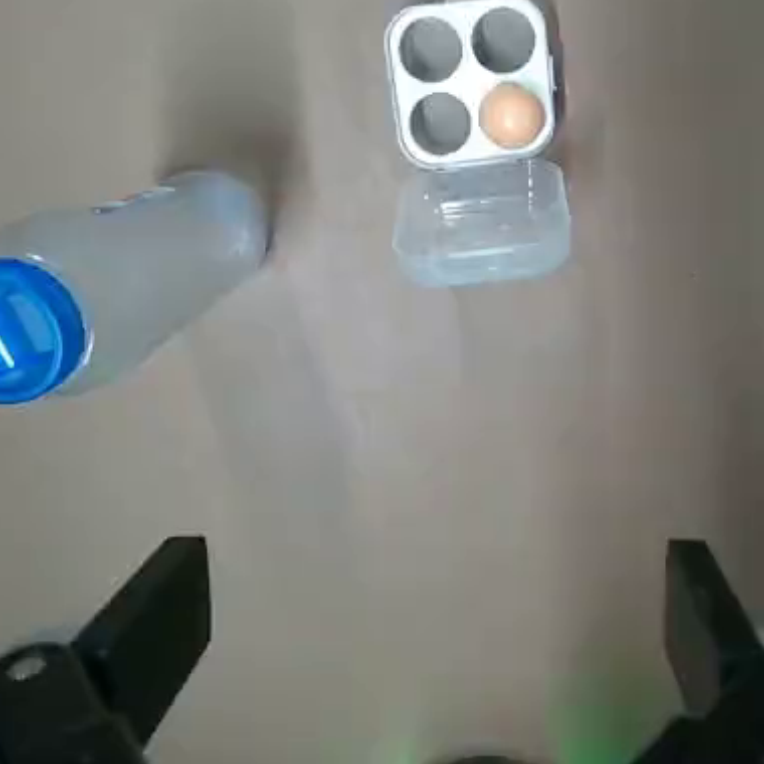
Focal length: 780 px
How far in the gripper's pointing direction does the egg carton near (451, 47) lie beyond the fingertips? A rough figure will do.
The egg carton near (451, 47): 0.37 metres.

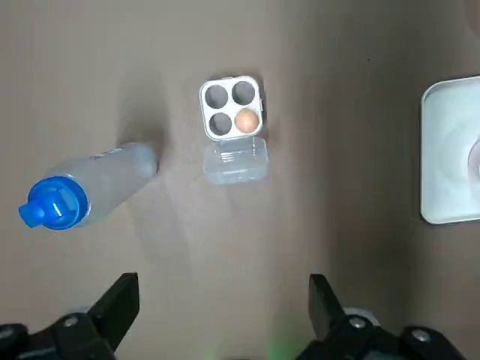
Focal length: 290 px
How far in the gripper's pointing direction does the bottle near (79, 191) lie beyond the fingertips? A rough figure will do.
The bottle near (79, 191): 0.17 metres.

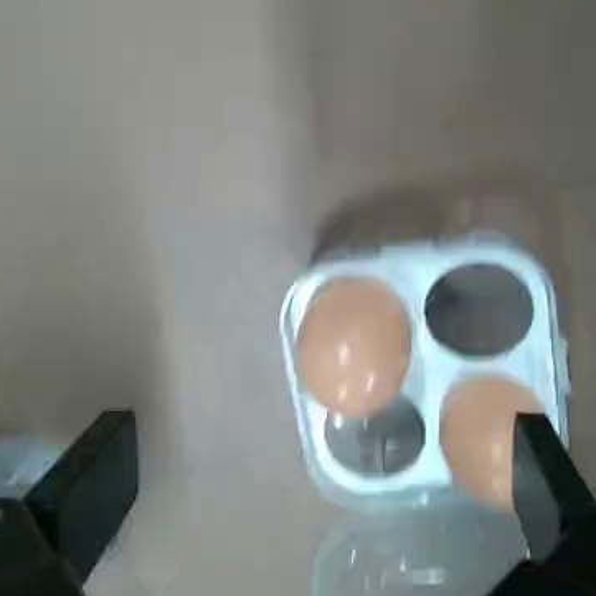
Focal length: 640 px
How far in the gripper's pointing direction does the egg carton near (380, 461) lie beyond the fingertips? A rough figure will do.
The egg carton near (380, 461): 0.10 metres.

